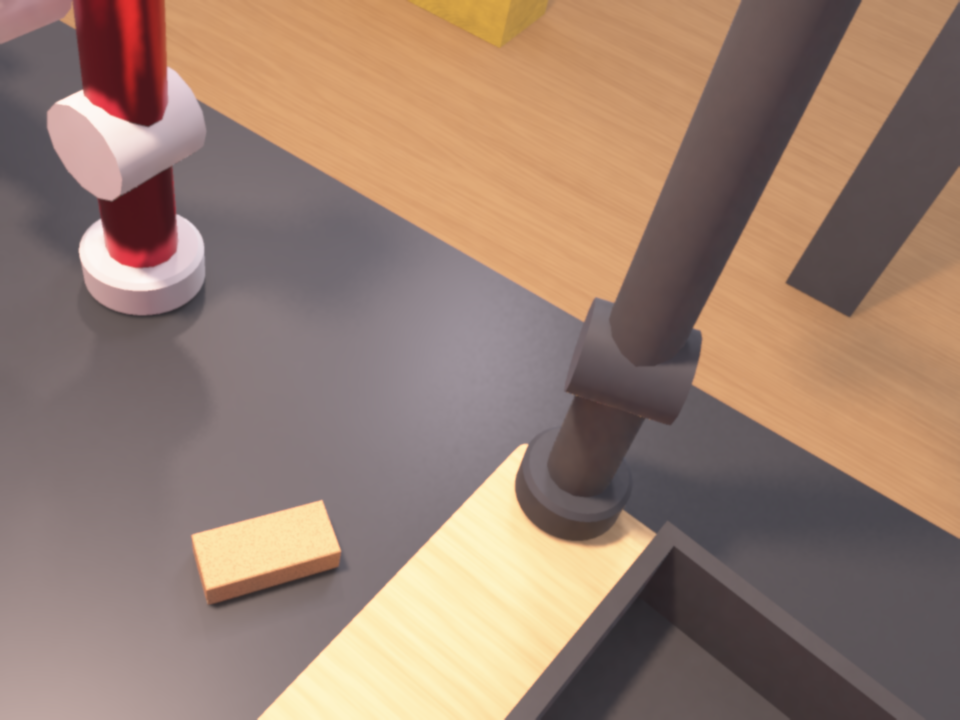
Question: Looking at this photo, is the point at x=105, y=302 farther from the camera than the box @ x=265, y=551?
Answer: yep

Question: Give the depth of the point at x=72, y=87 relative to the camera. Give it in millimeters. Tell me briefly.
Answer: Estimated at 877 mm.

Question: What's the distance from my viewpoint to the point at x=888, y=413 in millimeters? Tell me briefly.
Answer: About 2061 mm.

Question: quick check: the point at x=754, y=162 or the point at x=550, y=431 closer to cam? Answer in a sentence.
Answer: The point at x=754, y=162 is nearer the lens.

